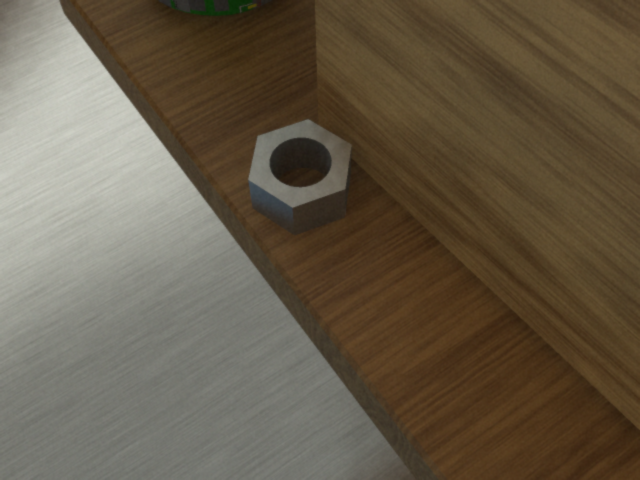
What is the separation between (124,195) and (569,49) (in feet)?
3.447

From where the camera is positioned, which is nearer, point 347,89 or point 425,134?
point 425,134

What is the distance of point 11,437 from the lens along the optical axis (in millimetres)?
1021

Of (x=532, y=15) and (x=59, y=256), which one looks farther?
(x=59, y=256)

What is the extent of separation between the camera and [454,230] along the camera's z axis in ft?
1.055

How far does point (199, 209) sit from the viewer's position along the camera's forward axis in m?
1.194

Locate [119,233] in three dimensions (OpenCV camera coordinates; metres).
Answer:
(-0.278, -0.009, 1.175)

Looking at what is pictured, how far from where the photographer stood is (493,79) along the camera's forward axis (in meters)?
0.249

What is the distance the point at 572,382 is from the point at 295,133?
0.144 meters

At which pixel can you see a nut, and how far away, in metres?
(294,155), 0.353 metres

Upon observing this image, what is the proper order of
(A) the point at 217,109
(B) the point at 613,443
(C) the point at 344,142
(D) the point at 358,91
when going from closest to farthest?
1. (B) the point at 613,443
2. (D) the point at 358,91
3. (C) the point at 344,142
4. (A) the point at 217,109

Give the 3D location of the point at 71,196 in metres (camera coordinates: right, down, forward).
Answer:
(-0.355, -0.062, 1.209)

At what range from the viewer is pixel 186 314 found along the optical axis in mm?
1106

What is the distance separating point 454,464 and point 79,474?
80.2cm

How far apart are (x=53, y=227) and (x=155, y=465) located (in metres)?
0.381

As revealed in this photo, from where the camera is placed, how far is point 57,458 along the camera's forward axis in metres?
1.007

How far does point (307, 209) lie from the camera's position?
0.331 m

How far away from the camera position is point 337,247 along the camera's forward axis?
34.0 cm
